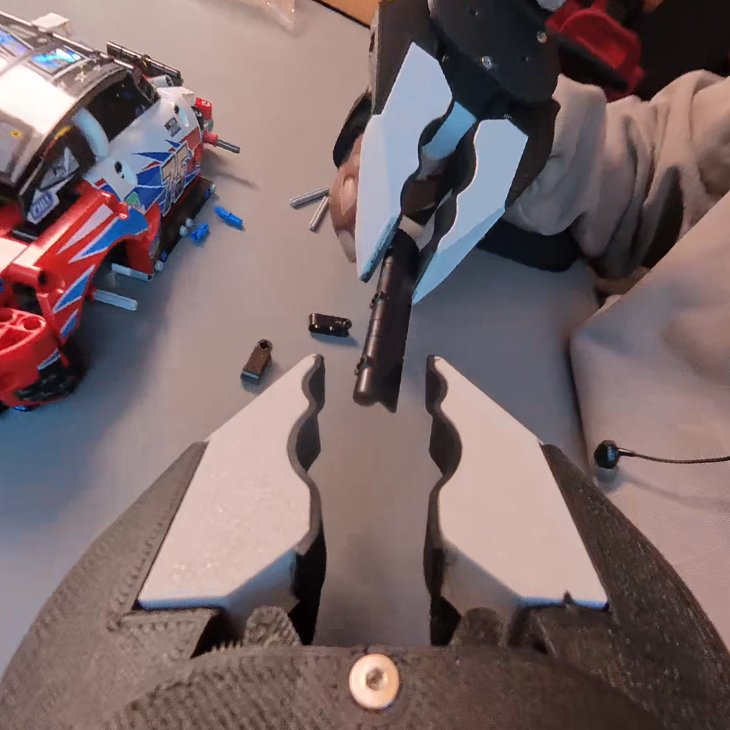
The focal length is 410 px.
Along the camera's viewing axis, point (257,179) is 0.299 m out.
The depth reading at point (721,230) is 0.236 m.
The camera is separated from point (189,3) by 0.441 m.
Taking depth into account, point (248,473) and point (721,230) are 0.289 m apart.
